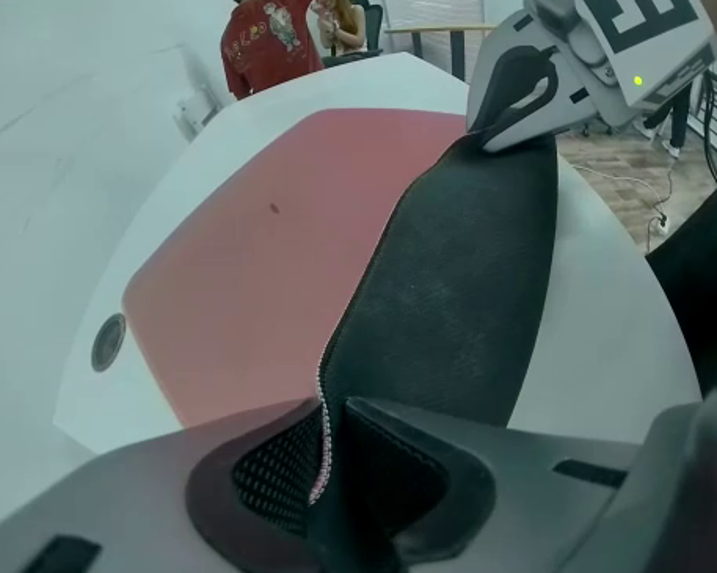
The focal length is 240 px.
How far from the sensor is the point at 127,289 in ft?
0.671

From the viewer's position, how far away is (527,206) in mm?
144

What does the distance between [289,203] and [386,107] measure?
0.225 metres

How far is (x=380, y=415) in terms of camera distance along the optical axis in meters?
0.083

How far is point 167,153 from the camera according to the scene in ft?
1.708

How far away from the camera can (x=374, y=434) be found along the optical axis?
3.10 inches

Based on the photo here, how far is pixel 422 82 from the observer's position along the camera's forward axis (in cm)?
34.4

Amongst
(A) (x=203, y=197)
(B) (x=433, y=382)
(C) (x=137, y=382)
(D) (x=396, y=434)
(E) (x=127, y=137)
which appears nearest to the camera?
(D) (x=396, y=434)

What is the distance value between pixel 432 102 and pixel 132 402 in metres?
0.479

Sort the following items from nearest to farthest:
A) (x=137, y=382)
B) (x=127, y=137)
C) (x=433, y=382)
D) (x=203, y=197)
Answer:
(x=433, y=382) → (x=137, y=382) → (x=203, y=197) → (x=127, y=137)

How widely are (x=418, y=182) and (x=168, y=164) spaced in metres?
0.757

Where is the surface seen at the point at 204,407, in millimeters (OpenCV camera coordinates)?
(-92, 75, 117)

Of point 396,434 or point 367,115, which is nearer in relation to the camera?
point 396,434

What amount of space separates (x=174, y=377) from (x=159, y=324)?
6.2cm

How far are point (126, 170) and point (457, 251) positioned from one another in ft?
2.311

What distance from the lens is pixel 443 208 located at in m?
0.152

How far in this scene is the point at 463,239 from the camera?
14.0cm

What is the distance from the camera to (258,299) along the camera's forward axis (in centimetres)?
15.4

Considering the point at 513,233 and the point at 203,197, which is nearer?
the point at 513,233

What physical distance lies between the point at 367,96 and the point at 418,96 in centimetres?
8.9

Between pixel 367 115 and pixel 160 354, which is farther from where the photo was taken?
pixel 367 115

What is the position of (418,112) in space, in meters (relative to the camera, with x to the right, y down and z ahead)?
(0.081, -0.222, 0.264)

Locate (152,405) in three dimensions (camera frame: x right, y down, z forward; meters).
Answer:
(-0.147, 0.089, 0.124)
